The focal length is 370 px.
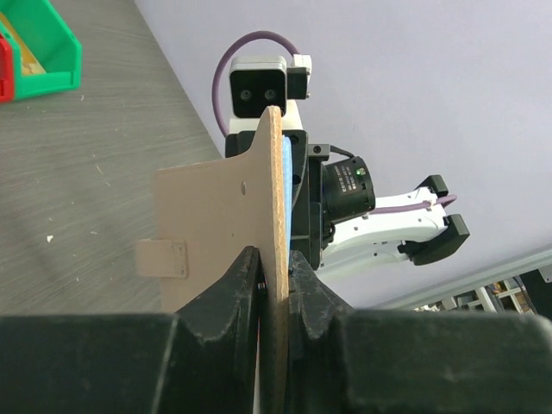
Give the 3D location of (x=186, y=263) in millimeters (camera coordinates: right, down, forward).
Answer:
(-44, 28, 182)

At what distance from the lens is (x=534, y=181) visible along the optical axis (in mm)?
753

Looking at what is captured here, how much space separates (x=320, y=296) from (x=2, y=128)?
1.805 feet

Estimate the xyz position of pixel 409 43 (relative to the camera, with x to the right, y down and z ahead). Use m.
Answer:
(0.274, -0.335, 0.762)

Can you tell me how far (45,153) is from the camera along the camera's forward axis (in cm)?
51.9

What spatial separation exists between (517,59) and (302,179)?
0.69 meters

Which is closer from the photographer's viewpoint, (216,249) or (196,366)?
(196,366)

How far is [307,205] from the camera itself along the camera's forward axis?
26.1 centimetres

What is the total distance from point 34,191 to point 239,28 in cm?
59.2

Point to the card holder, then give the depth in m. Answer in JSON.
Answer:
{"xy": [213, 208], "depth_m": 0.165}

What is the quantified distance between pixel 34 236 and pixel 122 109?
12.83 inches

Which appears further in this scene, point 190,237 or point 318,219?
point 318,219

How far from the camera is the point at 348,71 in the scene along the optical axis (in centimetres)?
81.1

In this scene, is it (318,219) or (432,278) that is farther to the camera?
(432,278)

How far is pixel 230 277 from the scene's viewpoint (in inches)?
4.22

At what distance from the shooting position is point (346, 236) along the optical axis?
1.415 feet

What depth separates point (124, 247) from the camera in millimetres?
565

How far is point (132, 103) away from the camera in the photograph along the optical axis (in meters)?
0.73
